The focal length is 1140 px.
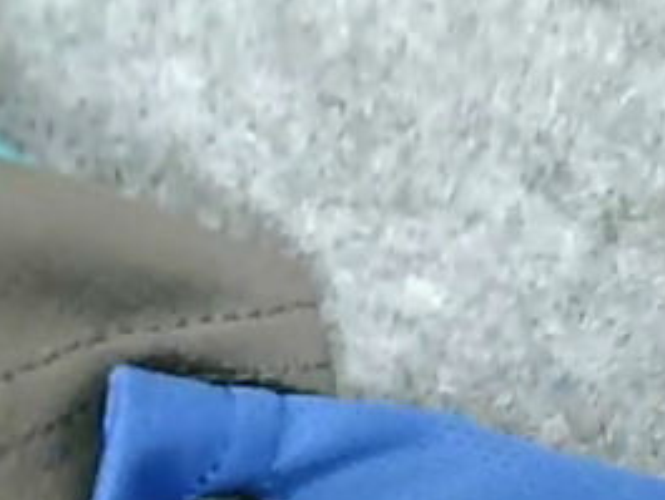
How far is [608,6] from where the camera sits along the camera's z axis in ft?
0.38

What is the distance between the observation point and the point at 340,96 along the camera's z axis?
0.373 feet

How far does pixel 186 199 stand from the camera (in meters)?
0.11

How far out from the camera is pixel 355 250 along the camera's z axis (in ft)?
0.37

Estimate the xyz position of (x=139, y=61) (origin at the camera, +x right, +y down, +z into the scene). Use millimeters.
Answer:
(-19, -18, 113)

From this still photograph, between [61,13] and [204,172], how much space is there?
0.068ft

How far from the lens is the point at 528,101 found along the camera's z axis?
115mm

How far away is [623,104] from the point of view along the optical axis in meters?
0.12

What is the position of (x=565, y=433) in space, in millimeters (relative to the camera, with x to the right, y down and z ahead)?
(23, 18, 114)

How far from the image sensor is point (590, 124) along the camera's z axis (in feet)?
0.38

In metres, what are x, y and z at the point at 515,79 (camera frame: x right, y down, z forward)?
(0.018, -0.017, 0.115)

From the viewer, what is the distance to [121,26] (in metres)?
0.11

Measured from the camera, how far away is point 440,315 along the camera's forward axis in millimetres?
114
